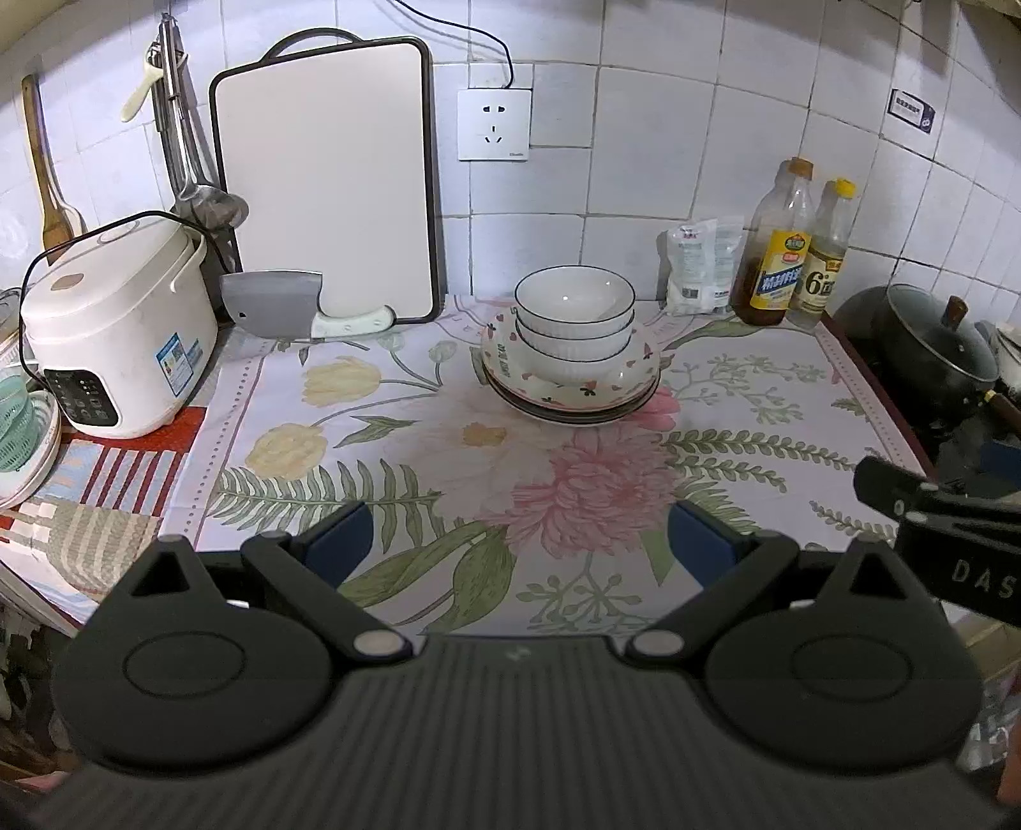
The distance from the camera to the rice cooker is 14.2 in.
The physical width of the bowl seen at 565,301 comes out to 4.6 in.
The segment joining the rice cooker seen at 119,321 and the white cutting board seen at 324,136 has a length of 12.3 in.
